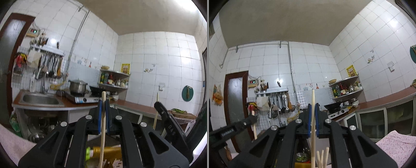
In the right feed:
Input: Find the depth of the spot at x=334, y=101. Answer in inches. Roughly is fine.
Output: Around 69 in.
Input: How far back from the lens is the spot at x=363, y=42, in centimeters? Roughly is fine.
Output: Around 134 cm.
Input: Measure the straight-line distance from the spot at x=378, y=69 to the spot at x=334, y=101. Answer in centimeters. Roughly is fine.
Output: Around 121 cm.
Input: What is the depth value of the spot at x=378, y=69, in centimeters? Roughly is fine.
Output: Around 116 cm.
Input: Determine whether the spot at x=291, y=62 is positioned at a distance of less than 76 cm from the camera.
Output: No.
